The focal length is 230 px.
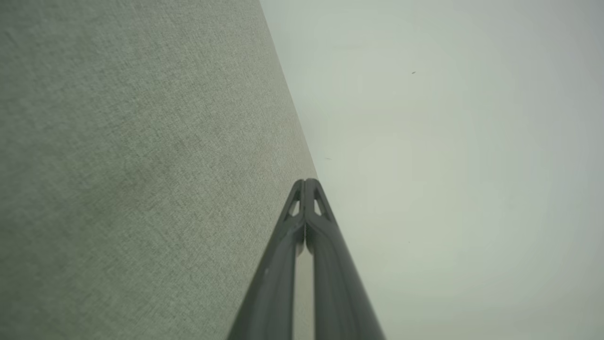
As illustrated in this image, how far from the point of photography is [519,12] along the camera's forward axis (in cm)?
36.9

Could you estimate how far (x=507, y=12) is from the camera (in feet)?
1.218
